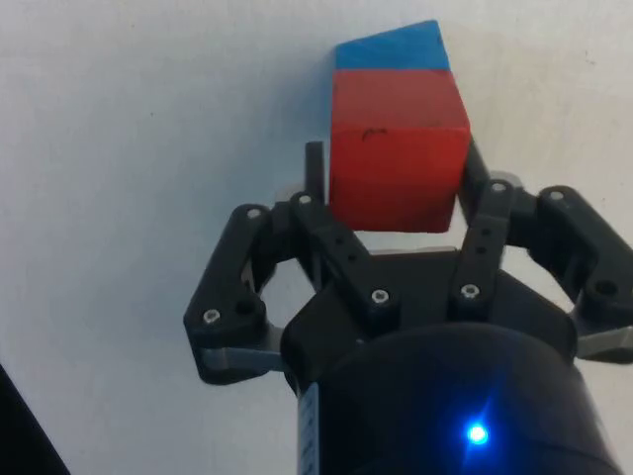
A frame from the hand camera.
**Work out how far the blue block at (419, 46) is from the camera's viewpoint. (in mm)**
264 millimeters.

